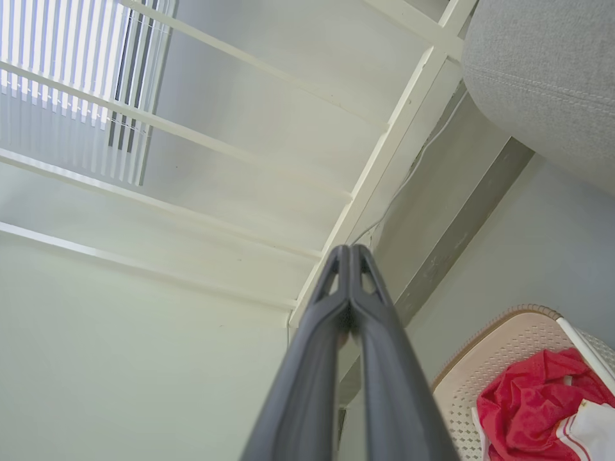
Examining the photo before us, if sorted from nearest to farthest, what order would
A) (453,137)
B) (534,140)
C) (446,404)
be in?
(534,140) < (446,404) < (453,137)

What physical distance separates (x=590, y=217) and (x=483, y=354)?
0.898ft

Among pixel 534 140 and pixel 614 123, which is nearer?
pixel 614 123

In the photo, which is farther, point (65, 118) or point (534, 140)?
point (65, 118)

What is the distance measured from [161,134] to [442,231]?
0.808 meters

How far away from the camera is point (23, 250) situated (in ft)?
2.732

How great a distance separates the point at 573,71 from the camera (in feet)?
0.639

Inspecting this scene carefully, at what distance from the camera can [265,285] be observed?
0.987 meters

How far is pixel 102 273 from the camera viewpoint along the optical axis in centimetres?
86.9

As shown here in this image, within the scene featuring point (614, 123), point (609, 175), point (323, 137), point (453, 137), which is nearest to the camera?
point (614, 123)

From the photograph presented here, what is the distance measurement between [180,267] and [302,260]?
361 mm

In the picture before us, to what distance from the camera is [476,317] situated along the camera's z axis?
0.594 metres

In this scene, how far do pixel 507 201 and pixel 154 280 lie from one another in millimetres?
905

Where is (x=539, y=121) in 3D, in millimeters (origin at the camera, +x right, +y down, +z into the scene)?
(205, -96, 254)

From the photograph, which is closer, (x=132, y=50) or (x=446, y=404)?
(x=446, y=404)

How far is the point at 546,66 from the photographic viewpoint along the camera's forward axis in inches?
8.67

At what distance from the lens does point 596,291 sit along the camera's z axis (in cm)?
39.7

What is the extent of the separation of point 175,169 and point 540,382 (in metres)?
1.003

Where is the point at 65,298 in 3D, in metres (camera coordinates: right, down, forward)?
(-0.613, 0.172, 0.831)

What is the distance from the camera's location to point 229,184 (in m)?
1.004

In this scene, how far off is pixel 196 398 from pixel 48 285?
0.477 meters

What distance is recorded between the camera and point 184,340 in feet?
2.900

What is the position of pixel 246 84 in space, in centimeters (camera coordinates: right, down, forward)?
(-16.9, -40.5, 88.1)
